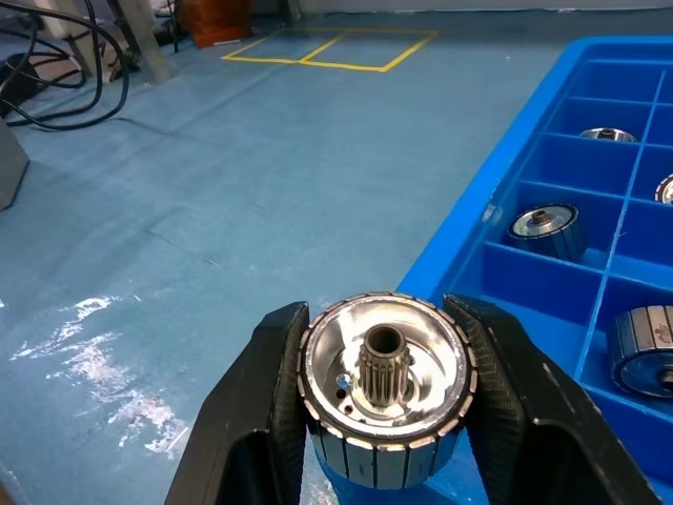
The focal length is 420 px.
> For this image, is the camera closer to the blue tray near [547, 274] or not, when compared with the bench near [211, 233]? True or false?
True
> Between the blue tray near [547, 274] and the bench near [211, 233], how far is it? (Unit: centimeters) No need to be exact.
26
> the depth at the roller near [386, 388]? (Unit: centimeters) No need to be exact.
8
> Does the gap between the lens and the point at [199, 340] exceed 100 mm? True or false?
True
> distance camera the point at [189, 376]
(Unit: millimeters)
245
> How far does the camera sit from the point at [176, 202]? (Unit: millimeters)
391
